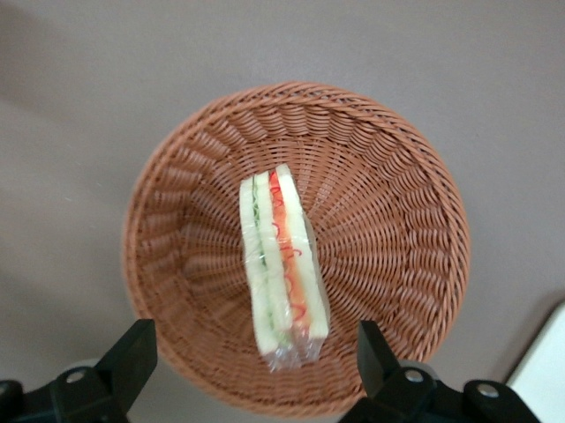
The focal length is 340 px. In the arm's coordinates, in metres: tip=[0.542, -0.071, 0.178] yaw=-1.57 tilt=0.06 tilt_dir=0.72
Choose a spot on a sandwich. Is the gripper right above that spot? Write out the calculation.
Sandwich: pixel (278, 265)
Going straight down, the gripper lands at: (270, 278)
Error right in the picture ≈ 0.005 m
Error up in the picture ≈ 0.008 m
Picture right, in the arm's axes = (cos(yaw), sin(yaw)) = (cos(-1.57), sin(-1.57)) = (0.001, -1.000)
Picture up, in the arm's axes = (-sin(yaw), cos(yaw)) = (1.000, 0.001)
Move = error right × picture right + error up × picture up = 0.005 × (0.001, -1.000) + 0.008 × (1.000, 0.001) = (0.008, -0.005) m
Target = tip + move = (0.542, -0.071) + (0.008, -0.005) = (0.550, -0.076) m
Distance to move = √(0.008² + (-0.005)²) = 0.009 m
Lined up (within 0.02 m)? 0.009 < 0.02, so yes
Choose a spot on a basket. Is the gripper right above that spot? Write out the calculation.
Basket: pixel (397, 239)
Going straight down, the gripper lands at: (270, 278)
Error right in the picture ≈ 0.112 m
Error up in the picture ≈ 0.011 m
Picture right, in the arm's axes = (cos(yaw), sin(yaw)) = (cos(-1.57), sin(-1.57)) = (0.001, -1.000)
Picture up, in the arm's axes = (-sin(yaw), cos(yaw)) = (1.000, 0.001)
Move = error right × picture right + error up × picture up = 0.112 × (0.001, -1.000) + 0.011 × (1.000, 0.001) = (0.011, -0.112) m
Target = tip + move = (0.542, -0.071) + (0.011, -0.112) = (0.553, -0.183) m
Distance to move = √(0.011² + (-0.112)²) = 0.113 m
Lined up (within 0.02 m)? 0.113 ≥ 0.02, so no
